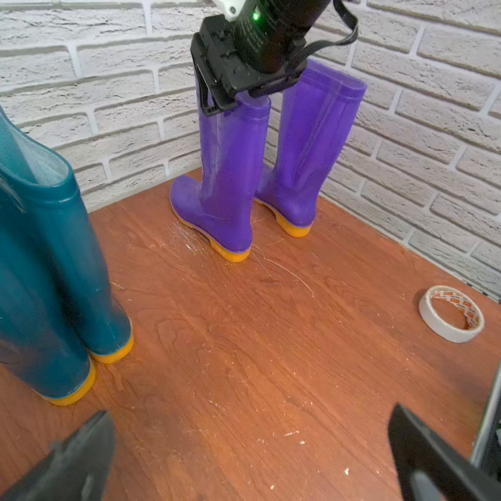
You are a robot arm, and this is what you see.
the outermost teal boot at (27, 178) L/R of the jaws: Left
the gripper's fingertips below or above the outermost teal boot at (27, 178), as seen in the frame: Below
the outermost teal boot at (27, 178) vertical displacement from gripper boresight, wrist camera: Up 4.4 cm
